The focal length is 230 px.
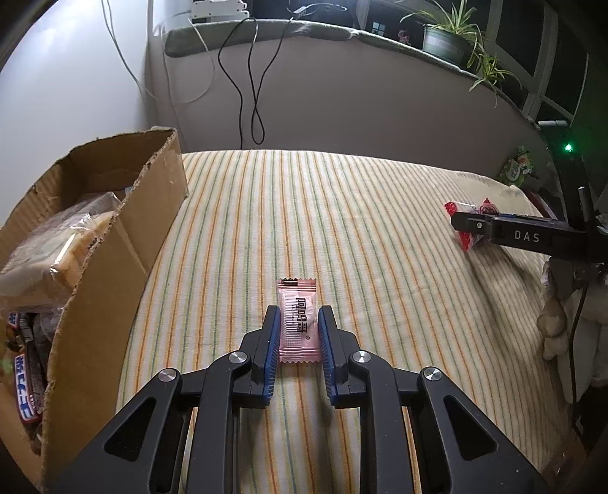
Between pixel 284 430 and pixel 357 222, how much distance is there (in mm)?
163

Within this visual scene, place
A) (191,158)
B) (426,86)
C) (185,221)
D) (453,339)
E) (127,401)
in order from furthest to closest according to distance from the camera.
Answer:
(426,86), (191,158), (185,221), (453,339), (127,401)

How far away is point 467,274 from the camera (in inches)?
6.79

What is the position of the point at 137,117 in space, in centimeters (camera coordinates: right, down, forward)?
(-36.4, -30.3, 36.6)

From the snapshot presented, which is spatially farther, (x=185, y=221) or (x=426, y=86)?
(x=426, y=86)

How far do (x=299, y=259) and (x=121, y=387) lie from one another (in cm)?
14.8

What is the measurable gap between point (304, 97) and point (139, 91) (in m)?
0.394

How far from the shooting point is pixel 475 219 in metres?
0.167

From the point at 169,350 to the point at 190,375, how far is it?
5.9 centimetres

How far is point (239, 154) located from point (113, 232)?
18.8 cm

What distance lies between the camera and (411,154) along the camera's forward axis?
59.9 centimetres

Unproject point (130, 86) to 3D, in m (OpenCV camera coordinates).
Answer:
(-0.358, -0.353, 0.300)

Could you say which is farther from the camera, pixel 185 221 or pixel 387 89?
pixel 387 89

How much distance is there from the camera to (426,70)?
0.394 metres

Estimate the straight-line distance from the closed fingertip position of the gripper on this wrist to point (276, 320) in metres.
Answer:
0.025

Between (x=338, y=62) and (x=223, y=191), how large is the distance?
0.452 meters

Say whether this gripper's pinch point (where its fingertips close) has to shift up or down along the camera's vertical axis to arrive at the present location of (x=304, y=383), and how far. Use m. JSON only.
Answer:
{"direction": "down", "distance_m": 0.036}

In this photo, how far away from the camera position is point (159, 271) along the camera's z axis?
0.144m

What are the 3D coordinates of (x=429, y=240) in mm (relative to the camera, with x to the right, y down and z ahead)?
(120, -11, 192)

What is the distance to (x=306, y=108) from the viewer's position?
48.6cm

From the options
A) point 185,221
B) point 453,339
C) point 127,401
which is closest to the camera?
point 127,401

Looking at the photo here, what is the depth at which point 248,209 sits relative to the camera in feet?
0.623

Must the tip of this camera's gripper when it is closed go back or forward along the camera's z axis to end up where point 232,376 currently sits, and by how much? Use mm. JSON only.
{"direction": "back", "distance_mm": 62}

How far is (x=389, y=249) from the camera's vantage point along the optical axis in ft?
0.589

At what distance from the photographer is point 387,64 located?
397 millimetres

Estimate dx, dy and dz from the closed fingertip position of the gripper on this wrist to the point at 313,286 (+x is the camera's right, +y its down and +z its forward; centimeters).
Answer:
(0.8, -1.5, 0.3)
